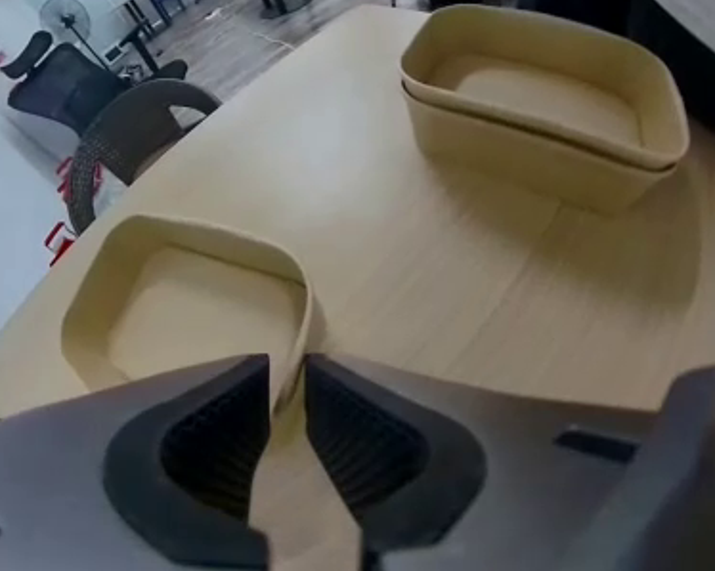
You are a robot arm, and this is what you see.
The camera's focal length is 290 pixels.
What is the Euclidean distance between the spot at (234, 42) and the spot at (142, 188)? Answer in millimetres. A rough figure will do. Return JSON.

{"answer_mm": 2553}

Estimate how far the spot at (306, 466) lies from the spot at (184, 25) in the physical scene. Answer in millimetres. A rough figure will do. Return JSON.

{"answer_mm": 4344}

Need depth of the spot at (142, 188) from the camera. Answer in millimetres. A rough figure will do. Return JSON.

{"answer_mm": 227}

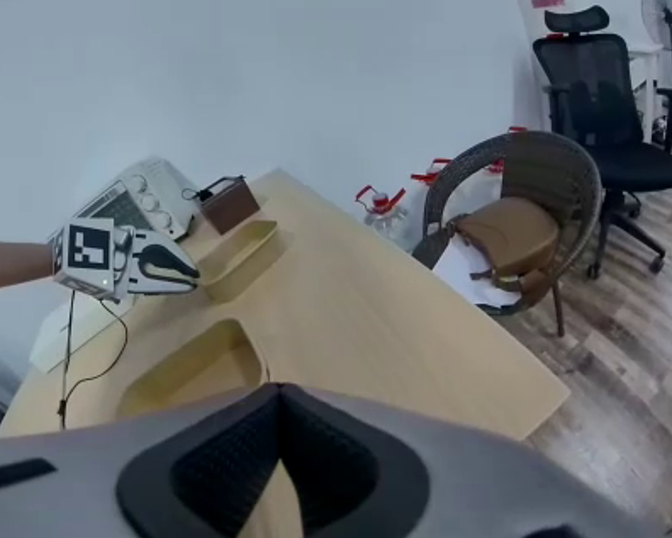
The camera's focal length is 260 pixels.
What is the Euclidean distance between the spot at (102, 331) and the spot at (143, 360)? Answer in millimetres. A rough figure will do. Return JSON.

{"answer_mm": 255}

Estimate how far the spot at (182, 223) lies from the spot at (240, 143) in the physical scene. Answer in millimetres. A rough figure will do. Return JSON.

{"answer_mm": 376}

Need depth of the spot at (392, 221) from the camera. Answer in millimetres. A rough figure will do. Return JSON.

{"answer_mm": 1000}

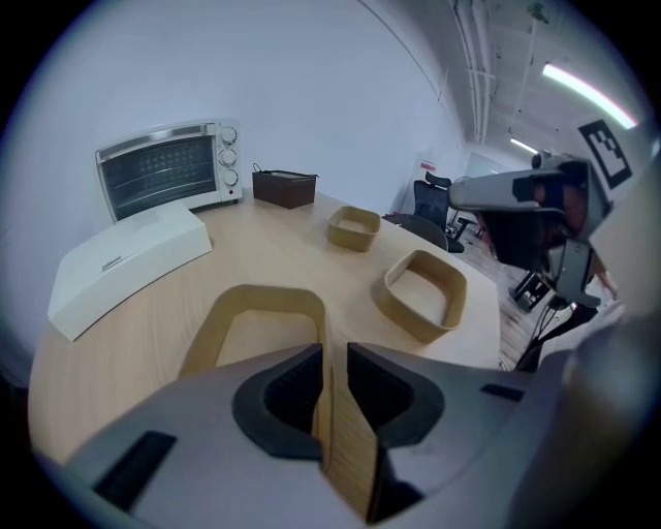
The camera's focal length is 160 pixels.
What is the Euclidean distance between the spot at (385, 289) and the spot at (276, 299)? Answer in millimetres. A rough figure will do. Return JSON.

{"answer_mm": 137}

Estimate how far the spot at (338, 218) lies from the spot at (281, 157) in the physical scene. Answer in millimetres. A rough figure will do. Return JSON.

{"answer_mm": 575}

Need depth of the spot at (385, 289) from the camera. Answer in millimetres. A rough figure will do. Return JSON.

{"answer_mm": 197}

